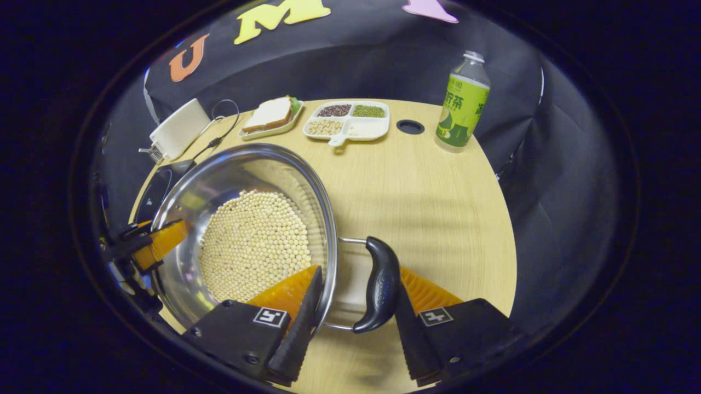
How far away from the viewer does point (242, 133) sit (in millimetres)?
329

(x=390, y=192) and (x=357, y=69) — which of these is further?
(x=357, y=69)

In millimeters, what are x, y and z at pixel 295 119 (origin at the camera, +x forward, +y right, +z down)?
(334, -124, -205)

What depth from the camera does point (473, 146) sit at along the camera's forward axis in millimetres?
268

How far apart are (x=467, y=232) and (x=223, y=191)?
1.121ft

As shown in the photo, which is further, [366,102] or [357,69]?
[357,69]

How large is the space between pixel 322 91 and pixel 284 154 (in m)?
0.474

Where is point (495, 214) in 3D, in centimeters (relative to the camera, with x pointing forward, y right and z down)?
(19.0, 20.7, 2.1)

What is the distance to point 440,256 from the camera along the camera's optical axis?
172mm

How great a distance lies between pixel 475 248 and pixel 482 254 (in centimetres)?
1.5

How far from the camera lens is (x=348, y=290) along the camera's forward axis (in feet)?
0.530

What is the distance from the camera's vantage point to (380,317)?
0.295 ft

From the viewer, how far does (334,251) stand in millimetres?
107

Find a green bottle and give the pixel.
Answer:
(462, 109)

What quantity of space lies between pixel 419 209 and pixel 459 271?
0.330 ft

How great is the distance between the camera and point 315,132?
0.972 feet

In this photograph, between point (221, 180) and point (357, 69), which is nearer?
point (221, 180)

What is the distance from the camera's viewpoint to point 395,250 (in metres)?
0.183
